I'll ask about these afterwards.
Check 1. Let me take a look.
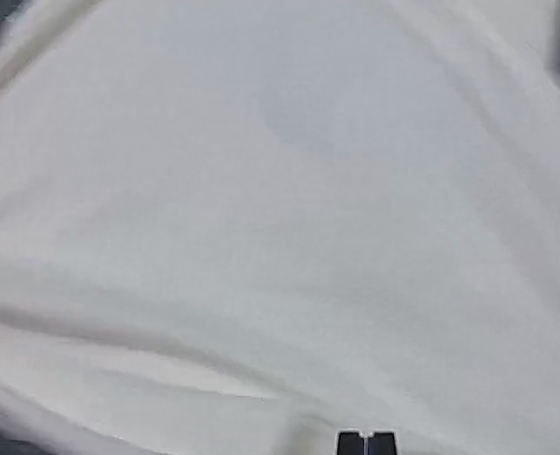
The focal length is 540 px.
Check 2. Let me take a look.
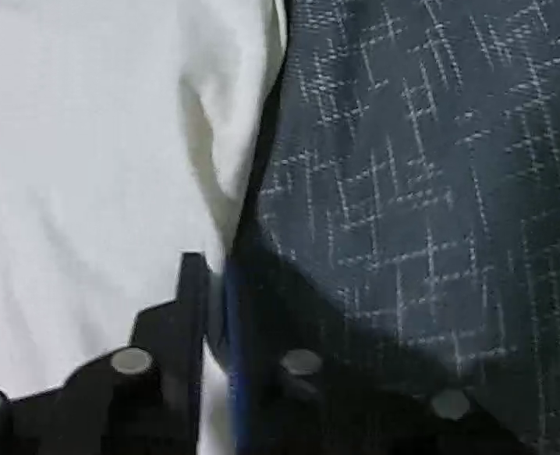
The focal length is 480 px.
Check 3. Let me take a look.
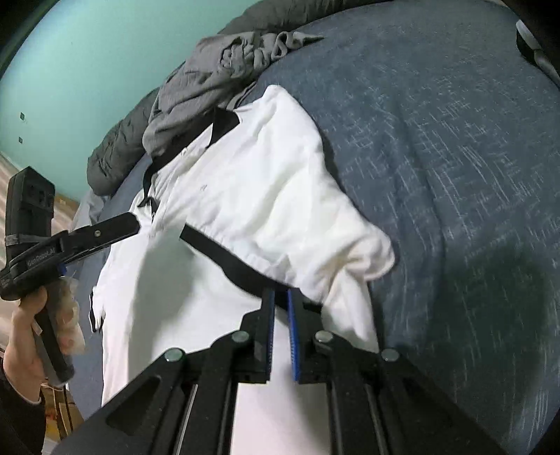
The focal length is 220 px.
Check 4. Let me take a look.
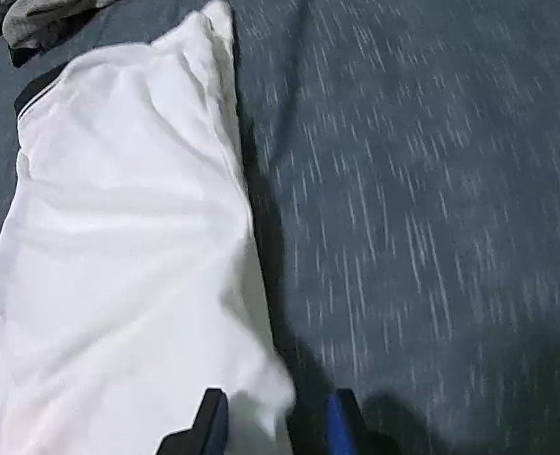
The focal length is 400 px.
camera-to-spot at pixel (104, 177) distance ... 22 centimetres
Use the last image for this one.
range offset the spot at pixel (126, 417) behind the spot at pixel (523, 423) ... 4 centimetres
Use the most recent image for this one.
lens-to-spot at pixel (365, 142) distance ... 18 centimetres
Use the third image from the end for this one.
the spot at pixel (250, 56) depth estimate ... 13 centimetres
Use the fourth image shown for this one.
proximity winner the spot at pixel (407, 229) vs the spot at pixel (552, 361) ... the spot at pixel (552, 361)
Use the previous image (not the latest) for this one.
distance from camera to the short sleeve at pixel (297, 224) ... 13 centimetres
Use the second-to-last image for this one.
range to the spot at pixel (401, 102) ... 13 centimetres
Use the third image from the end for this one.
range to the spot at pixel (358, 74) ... 12 centimetres
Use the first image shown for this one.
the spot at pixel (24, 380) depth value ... 21 centimetres
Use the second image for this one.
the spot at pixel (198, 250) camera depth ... 13 centimetres
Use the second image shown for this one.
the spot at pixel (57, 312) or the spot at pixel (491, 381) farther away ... the spot at pixel (57, 312)
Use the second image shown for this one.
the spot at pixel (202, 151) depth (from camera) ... 13 centimetres
